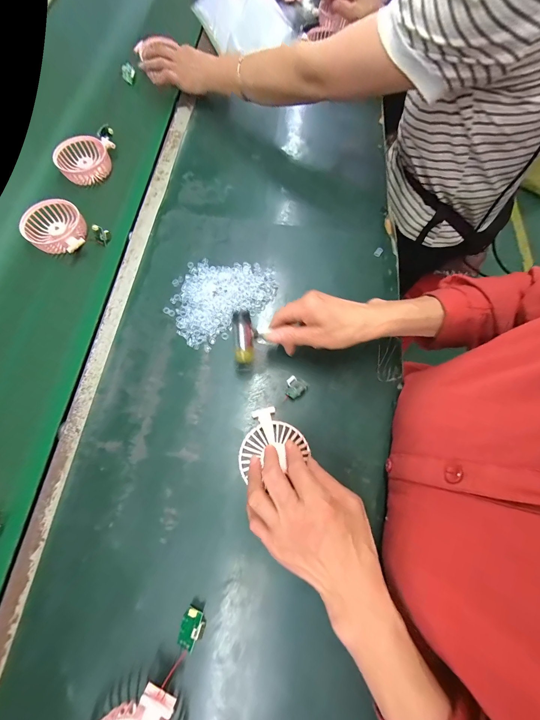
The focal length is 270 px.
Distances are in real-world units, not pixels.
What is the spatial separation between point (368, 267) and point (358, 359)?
0.17 meters

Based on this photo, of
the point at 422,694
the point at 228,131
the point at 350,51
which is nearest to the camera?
the point at 422,694

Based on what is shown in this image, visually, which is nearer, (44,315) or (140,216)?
(44,315)

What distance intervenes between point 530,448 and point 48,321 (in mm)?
578

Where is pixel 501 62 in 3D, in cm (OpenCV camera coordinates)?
(29.5, -37.8, 34.5)

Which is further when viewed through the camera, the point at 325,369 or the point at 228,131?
the point at 228,131

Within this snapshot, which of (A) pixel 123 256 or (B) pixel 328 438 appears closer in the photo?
(B) pixel 328 438

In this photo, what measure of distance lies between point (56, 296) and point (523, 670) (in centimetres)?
61.5

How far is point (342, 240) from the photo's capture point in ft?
1.49

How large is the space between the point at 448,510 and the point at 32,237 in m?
0.63

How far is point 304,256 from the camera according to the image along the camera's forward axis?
44.6 cm

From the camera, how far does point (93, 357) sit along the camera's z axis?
1.248ft

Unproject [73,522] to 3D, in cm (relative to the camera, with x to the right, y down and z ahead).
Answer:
(-22.8, 18.8, 31.6)

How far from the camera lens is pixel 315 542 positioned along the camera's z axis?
0.779 ft

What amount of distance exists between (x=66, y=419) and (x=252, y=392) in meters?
0.24

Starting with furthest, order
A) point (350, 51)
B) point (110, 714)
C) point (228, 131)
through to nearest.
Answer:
1. point (228, 131)
2. point (350, 51)
3. point (110, 714)

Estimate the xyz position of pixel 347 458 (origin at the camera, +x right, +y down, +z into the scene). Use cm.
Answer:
(9.9, 12.6, 34.6)

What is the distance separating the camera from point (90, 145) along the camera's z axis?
49.2 cm

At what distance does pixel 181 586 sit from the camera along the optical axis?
0.974 feet

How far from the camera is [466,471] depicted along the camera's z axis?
0.22 metres

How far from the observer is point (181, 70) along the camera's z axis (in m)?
0.51

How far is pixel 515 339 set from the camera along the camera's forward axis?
0.823 feet

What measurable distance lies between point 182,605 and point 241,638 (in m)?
0.07
